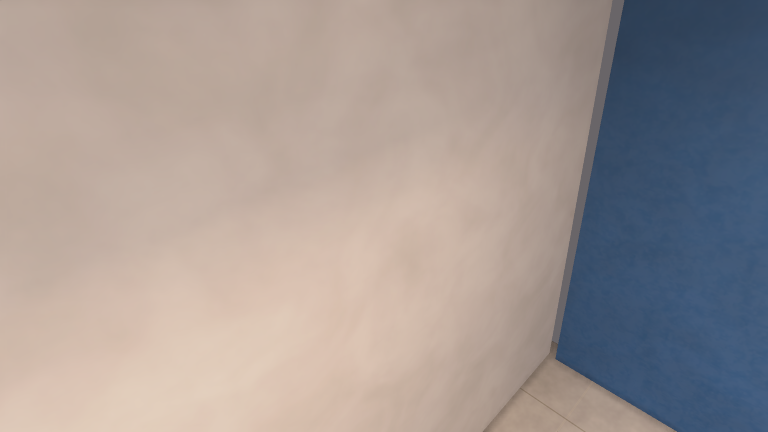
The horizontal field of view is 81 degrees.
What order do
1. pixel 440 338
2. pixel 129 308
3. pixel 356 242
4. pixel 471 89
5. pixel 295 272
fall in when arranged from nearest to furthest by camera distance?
1. pixel 129 308
2. pixel 295 272
3. pixel 356 242
4. pixel 471 89
5. pixel 440 338

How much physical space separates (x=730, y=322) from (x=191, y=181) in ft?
7.362

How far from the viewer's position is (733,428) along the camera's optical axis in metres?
2.178

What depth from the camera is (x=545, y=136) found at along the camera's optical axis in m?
1.752

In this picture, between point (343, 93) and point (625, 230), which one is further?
point (625, 230)

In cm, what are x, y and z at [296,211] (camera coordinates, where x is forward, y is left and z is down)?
(101.1, 19.7, -1.0)

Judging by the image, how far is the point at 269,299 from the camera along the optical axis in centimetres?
104.9

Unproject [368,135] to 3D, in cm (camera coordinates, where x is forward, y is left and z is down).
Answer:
(108.2, 3.7, -19.4)

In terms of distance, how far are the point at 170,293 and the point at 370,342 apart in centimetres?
70.5

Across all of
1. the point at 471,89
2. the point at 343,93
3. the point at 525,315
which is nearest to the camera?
the point at 343,93

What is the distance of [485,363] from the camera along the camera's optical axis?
7.159 ft

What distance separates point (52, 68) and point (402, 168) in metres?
0.788

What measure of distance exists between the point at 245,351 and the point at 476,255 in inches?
37.57

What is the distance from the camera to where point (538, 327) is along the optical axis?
256.6 cm

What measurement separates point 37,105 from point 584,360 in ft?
9.408

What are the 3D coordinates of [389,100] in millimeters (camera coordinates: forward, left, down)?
(1089, -13, -281)

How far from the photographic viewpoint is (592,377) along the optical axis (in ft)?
8.911

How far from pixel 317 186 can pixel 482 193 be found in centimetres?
73.4

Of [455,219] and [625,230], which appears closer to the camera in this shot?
[455,219]

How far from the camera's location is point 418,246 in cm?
140.6

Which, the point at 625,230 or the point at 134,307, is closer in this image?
the point at 134,307

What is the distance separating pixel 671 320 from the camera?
2156 mm

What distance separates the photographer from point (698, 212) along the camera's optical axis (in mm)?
1842
